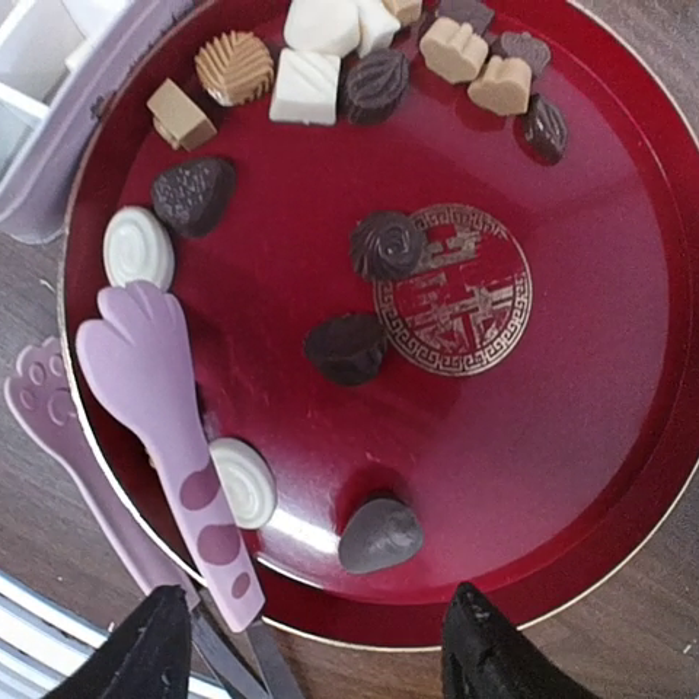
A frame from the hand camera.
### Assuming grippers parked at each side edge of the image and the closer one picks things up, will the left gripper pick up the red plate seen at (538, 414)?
No.

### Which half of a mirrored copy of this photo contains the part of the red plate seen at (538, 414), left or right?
Left.

